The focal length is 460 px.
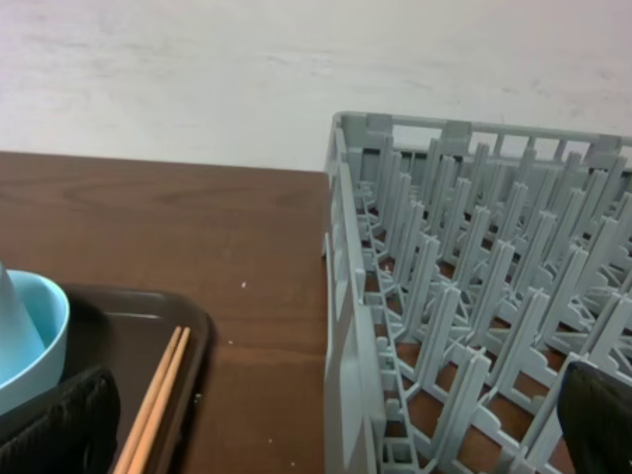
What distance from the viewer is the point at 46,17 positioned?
1.700ft

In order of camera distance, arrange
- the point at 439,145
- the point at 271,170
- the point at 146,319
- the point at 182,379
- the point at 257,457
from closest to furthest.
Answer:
the point at 257,457, the point at 182,379, the point at 146,319, the point at 439,145, the point at 271,170

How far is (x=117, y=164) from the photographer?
0.587 m

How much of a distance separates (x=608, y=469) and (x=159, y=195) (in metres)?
0.510

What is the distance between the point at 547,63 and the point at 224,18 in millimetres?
391

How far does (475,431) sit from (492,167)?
12.76 inches

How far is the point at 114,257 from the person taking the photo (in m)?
0.416

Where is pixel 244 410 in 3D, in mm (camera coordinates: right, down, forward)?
(-45, 110, 288)

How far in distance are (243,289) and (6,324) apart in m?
0.179

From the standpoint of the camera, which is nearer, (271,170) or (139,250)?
(139,250)

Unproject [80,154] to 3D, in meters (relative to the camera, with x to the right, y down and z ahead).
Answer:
(-0.307, -0.107, 0.598)

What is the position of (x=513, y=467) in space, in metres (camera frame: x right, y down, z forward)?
(0.107, 0.125, 0.242)

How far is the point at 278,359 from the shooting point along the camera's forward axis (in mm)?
327

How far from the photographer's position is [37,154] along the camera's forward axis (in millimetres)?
592

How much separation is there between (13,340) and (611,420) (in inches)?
10.85

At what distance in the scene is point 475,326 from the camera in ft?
1.143

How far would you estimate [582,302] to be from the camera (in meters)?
0.402

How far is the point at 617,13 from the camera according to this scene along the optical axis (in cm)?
52.2

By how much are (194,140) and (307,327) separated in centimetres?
34.0

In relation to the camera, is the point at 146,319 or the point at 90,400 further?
the point at 146,319

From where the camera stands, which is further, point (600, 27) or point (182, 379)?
point (600, 27)

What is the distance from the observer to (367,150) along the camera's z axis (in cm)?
52.9

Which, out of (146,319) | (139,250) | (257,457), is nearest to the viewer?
(257,457)
